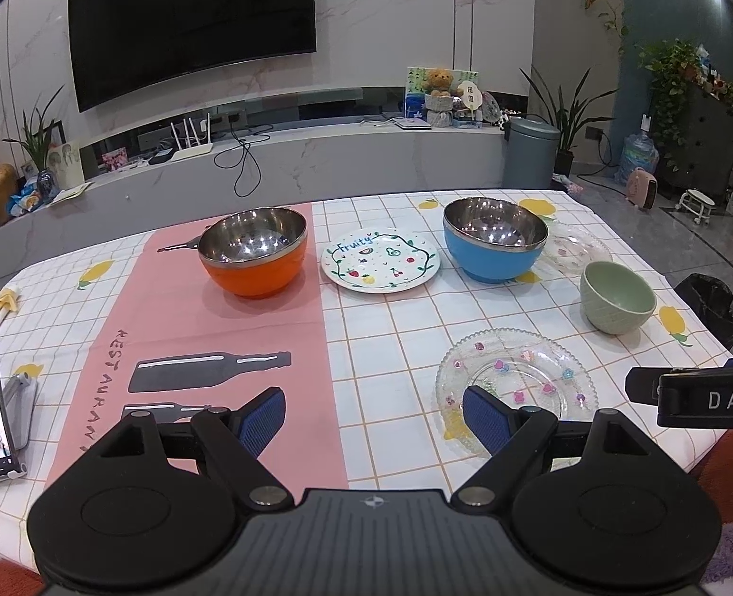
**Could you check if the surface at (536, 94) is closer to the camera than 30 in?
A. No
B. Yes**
A.

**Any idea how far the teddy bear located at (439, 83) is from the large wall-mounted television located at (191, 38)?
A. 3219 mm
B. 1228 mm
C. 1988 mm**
B.

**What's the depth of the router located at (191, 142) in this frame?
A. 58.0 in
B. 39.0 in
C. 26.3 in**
A.

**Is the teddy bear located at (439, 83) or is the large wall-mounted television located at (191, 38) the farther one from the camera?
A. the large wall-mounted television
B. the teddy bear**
B.

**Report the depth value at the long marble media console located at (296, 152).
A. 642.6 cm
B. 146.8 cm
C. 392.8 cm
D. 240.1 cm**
B.

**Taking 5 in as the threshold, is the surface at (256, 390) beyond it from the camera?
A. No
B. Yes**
B.

